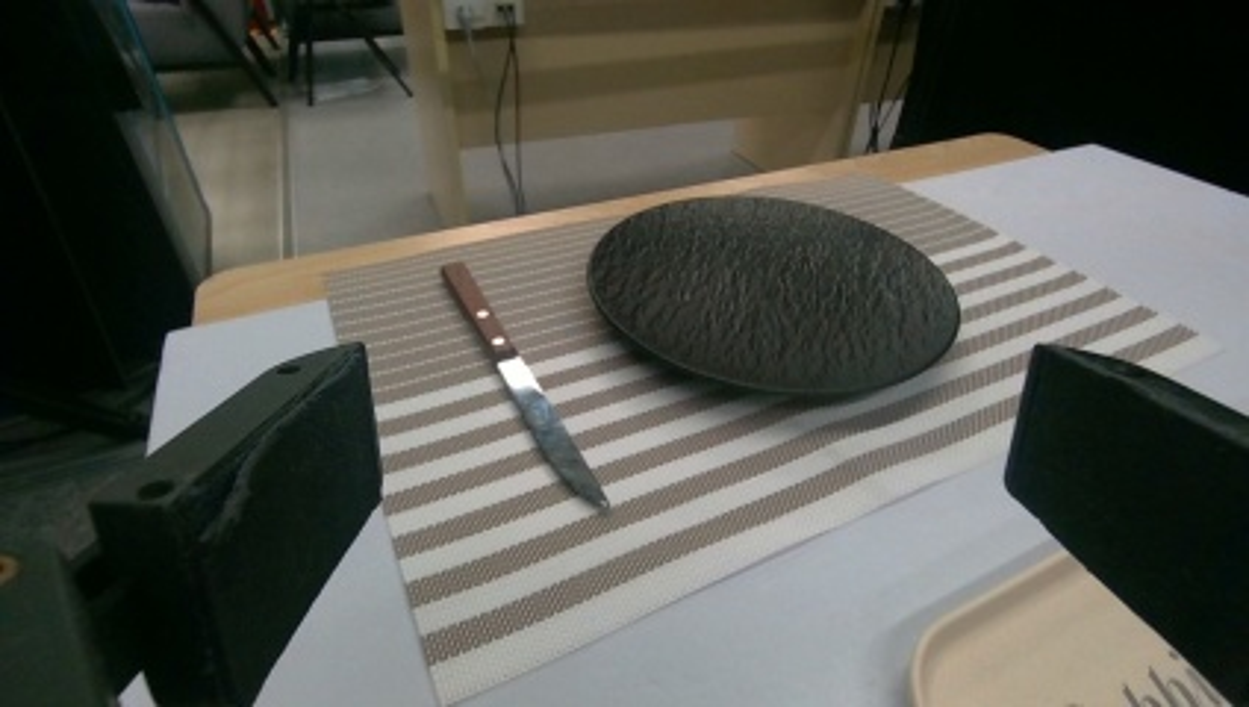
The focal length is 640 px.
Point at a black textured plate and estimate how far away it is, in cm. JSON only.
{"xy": [761, 287], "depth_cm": 38.5}
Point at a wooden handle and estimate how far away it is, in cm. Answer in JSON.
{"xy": [458, 278], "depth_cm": 38.0}
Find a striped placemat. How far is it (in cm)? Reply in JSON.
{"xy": [740, 472], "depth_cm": 28.0}
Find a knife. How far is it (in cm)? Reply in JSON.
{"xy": [552, 437], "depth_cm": 28.6}
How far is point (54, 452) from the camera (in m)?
1.142
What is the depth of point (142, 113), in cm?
115.8
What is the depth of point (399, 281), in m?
0.395
